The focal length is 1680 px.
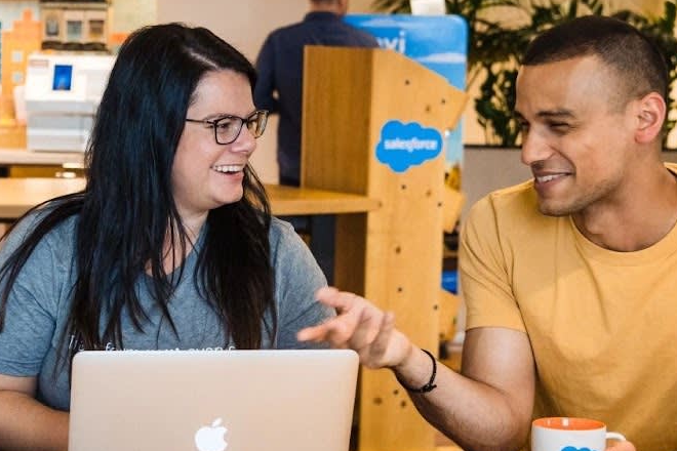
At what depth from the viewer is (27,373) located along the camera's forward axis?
258 cm

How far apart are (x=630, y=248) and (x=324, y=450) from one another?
834 millimetres

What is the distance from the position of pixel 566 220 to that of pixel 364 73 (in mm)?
2758

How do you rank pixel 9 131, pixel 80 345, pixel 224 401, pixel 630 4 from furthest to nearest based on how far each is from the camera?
pixel 630 4
pixel 9 131
pixel 80 345
pixel 224 401

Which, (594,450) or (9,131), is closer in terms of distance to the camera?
(594,450)

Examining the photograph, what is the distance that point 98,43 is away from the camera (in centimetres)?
891

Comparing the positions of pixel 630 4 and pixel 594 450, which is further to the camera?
pixel 630 4

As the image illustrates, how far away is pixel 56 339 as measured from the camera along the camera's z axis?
2.58 m

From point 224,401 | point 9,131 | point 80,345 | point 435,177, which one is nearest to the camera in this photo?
point 224,401

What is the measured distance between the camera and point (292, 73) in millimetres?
7226

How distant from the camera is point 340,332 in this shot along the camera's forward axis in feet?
7.12

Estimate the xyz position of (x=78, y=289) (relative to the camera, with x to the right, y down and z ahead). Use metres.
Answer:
(-0.40, 0.10, 2.57)

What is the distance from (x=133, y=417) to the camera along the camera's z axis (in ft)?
6.48

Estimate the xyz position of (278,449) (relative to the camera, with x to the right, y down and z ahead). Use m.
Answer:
(-0.07, 0.27, 2.06)

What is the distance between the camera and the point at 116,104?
2.60m

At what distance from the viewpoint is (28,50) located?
9.06 meters

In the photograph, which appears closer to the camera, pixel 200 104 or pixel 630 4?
pixel 200 104

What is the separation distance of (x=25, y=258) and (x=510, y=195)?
0.81 metres

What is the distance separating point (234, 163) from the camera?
8.46ft

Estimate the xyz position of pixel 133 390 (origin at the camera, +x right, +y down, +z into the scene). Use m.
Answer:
(-0.24, 0.19, 1.94)

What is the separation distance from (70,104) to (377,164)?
284cm

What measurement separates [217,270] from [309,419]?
0.66 m

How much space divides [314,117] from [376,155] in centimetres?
54
